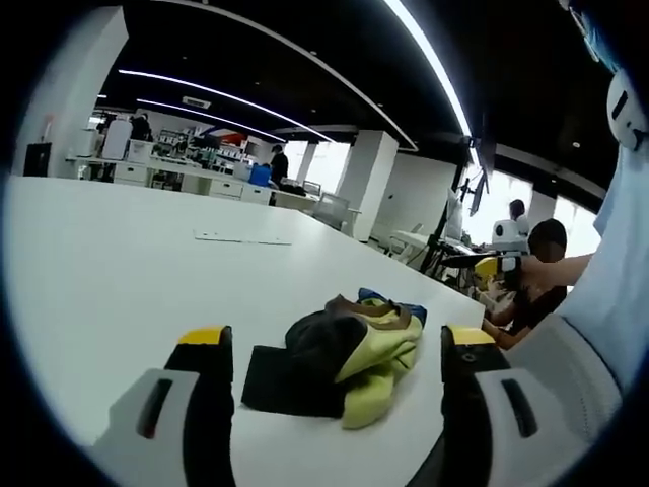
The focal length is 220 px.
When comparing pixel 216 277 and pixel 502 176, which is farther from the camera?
pixel 502 176

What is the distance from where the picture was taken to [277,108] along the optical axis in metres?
4.44

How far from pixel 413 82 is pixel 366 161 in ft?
7.27

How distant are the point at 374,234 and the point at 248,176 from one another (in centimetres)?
356.5

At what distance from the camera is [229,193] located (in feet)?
7.09

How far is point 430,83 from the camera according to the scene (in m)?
2.16

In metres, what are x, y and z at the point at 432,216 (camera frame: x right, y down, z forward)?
(2.238, -0.481, 4.542)

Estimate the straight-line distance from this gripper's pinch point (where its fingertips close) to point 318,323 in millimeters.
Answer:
101

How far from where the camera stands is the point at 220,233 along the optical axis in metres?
0.52

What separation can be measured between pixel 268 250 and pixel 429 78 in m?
3.00

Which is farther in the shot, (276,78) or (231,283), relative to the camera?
(276,78)

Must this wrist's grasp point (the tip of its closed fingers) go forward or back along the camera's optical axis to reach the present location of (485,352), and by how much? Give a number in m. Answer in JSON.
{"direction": "back", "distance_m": 0.060}

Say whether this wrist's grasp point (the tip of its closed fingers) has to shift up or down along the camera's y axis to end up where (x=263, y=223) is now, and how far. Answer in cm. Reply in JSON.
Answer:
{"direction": "up", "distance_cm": 10.2}

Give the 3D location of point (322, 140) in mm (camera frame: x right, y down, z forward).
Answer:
(-336, -2749, 5634)

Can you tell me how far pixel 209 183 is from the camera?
2.04m

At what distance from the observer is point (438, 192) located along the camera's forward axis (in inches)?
176.19

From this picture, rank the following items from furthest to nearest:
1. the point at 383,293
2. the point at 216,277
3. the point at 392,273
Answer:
the point at 392,273, the point at 383,293, the point at 216,277

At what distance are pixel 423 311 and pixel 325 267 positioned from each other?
291mm

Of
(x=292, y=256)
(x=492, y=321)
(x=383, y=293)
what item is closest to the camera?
(x=383, y=293)

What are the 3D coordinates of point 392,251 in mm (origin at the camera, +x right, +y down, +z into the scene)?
(892, 207, 3207)

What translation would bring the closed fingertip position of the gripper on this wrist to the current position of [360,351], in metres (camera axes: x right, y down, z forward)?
(0.026, 0.054, 0.051)

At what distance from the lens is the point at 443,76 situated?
5.139ft

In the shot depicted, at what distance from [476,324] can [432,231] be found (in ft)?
14.73

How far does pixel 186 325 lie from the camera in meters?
0.19

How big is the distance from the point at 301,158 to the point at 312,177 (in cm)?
62.1

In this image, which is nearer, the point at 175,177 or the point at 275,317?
the point at 275,317

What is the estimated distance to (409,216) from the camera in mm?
4872
